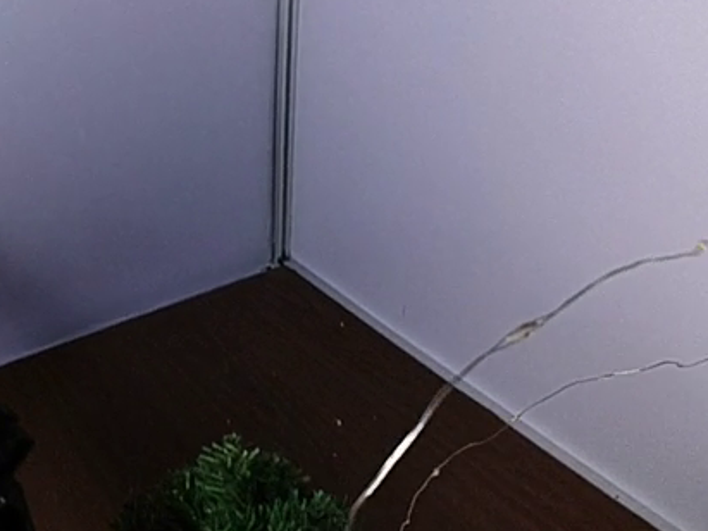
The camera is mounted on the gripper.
Can you tell how far the spot at (161, 68) is from the camera? 802 millimeters
Depth of the spot at (310, 349) from the viewer? 863 millimeters
The spot at (681, 228): more than 300 millimeters from the lens or not? Answer yes or no. Yes
Depth estimate for the spot at (81, 21), please. 685 millimeters
How far into the scene is the spot at (266, 393), counting from the camera? 774 millimeters
The spot at (167, 437) is how far from the camera? 684 millimeters
